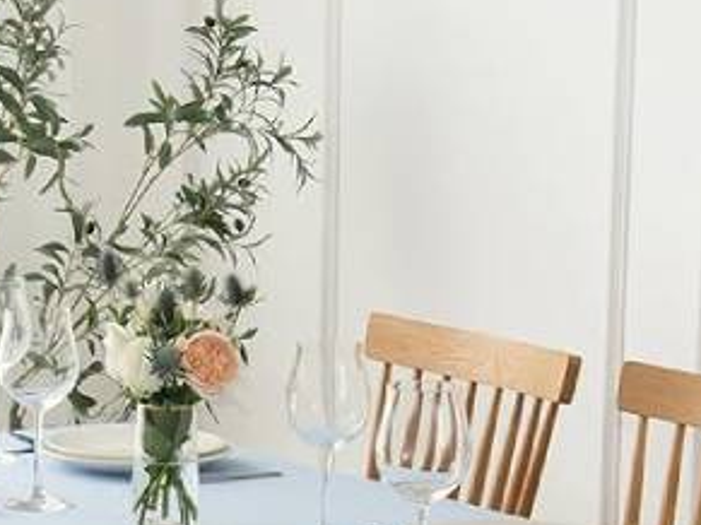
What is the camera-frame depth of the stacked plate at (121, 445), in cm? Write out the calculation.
Edge pixels: (44, 448), (231, 448)
Physical span across the view ≈ 26.1 cm
Span in pixels = 231 - 44 = 187 px
Focal length ≈ 2430 px
Depth = focal length · physical span / span in pixels = 2430 · 26.1 / 187 = 339.2 cm
